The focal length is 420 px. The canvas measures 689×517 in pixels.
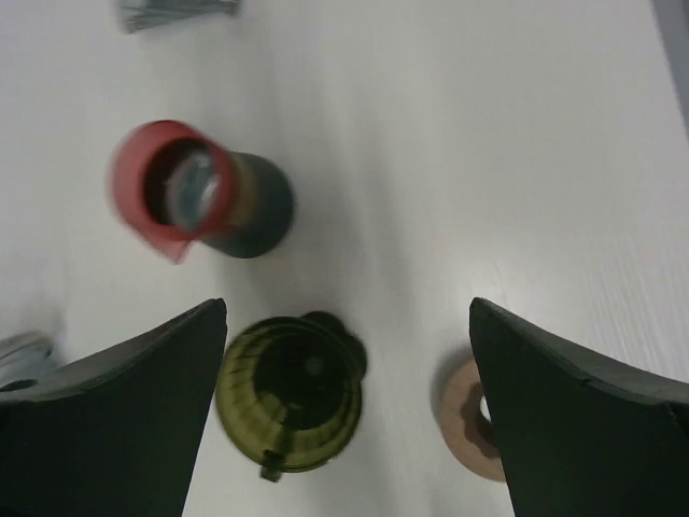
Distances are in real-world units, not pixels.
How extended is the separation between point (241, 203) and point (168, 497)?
0.198 meters

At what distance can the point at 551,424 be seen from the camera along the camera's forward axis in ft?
0.296

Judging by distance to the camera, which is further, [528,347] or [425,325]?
[425,325]

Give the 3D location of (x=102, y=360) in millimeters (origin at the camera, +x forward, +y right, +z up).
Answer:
(93, -55, -22)

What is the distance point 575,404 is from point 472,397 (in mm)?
261

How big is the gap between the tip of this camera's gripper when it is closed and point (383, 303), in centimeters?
20.5

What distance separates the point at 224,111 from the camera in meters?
0.372

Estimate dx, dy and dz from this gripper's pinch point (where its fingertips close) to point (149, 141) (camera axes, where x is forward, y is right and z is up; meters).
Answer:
(0.101, -0.119, 0.089)

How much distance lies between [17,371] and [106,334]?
0.073 meters

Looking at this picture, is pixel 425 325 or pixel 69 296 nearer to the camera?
pixel 425 325

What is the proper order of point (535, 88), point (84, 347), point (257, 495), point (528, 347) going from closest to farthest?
point (528, 347)
point (535, 88)
point (257, 495)
point (84, 347)

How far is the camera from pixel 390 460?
1.153ft

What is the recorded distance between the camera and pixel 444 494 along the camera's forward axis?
34.5 centimetres

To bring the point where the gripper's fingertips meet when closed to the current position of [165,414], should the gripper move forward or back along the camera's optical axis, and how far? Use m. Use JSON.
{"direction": "back", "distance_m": 0.048}

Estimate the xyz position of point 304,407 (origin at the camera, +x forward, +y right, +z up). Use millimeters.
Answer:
(334, -36, -116)

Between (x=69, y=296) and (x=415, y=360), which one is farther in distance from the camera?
(x=69, y=296)

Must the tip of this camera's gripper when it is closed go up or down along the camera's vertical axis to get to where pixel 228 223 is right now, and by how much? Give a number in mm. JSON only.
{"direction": "up", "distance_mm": 42}

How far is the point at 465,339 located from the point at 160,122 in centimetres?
26.9

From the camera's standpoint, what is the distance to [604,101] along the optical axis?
1.067ft

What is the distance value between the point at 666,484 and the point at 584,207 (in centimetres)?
30.9

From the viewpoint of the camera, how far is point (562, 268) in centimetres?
33.0

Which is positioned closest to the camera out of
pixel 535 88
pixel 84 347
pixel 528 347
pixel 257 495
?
pixel 528 347

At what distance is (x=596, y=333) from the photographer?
32.7 cm

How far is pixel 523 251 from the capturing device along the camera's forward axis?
0.334 meters

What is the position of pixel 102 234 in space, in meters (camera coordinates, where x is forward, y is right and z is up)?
(0.391, -0.231, 0.026)

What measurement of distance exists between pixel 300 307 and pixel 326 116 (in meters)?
0.164

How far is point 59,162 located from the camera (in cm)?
39.8
